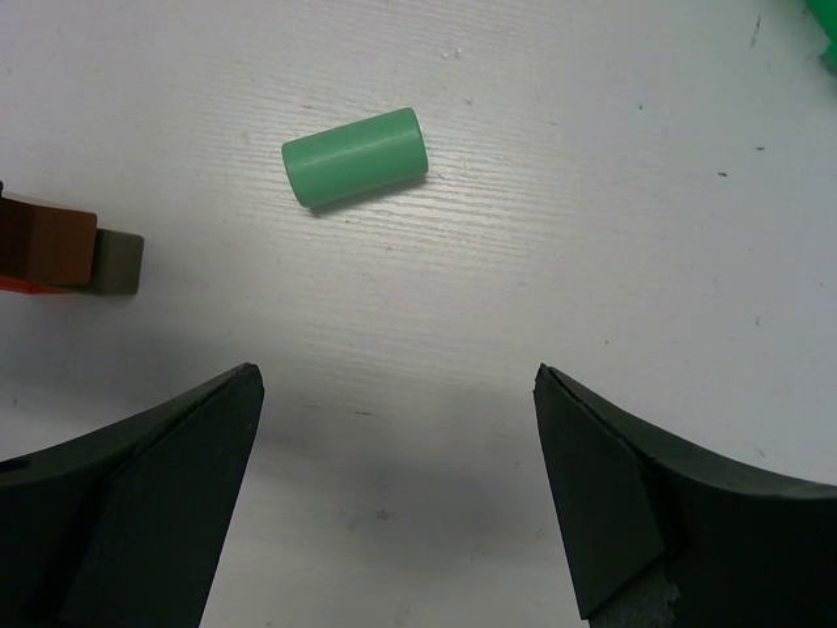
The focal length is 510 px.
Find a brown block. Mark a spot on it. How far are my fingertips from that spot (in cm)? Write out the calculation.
Where the fingertips would meet: at (397, 379), depth ~ 14.9 cm
Brown block: at (45, 241), depth ~ 19.7 cm
Ahead = object depth - fingertip depth = 19.7 - 14.9 = 4.8 cm
Right of the fingertips ~ -13.9 cm
Down from the fingertips ~ -4.8 cm
Straight-line distance = sqrt(ahead**2 + right**2 + down**2) = sqrt(4.8**2 + (-13.9)**2 + (-4.8)**2) = 15.5 cm
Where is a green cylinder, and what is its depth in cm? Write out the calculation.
Position in the image: (373, 153)
Opposite edges: (289, 178), (421, 139)
Apparent size = sqrt((421 - 289)**2 + (178 - 139)**2) = 138 px
True size ~ 5.8 cm
Depth = focal length * true size / apparent size = 510 * 5.8 / 138 = 21.4 cm
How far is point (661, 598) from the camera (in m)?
0.07
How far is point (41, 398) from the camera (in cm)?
24.9
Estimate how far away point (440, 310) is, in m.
0.25
